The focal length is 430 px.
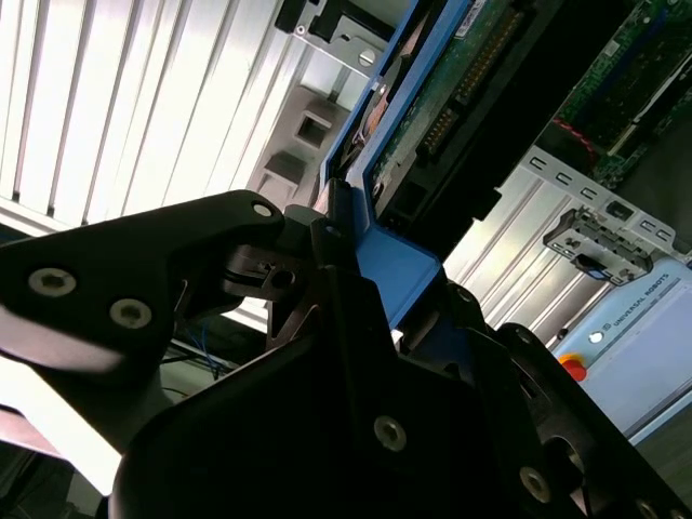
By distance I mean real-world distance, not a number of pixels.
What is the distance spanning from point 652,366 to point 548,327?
0.135 m

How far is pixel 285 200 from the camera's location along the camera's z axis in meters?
0.469

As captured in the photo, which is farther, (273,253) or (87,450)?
(273,253)

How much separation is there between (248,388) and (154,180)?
1.532ft

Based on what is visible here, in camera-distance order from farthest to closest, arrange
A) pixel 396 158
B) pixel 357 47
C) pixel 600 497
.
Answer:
pixel 357 47
pixel 396 158
pixel 600 497

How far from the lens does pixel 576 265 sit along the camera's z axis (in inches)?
14.22

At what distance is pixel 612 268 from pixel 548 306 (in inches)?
7.38

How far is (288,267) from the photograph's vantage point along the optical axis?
10.8 cm

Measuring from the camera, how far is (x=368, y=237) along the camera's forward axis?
123 mm

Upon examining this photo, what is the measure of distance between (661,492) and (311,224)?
0.329ft

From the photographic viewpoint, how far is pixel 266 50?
411 millimetres

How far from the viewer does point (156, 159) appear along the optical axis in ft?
1.531

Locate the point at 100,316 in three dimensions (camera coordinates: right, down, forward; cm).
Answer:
(-3.8, 0.9, 6.6)

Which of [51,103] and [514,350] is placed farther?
[51,103]

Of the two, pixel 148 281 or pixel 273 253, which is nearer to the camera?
pixel 148 281

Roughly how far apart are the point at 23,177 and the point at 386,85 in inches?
19.01

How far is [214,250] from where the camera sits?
0.094 m

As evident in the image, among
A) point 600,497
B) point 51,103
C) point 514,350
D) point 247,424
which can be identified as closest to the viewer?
point 247,424

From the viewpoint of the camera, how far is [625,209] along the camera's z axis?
0.963 ft

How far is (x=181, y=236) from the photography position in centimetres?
8.9

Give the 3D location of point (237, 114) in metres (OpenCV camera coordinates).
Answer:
(-0.111, -0.148, 0.441)

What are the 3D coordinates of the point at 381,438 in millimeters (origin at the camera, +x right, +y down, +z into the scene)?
(5, 27, 65)

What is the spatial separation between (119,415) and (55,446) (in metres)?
0.017
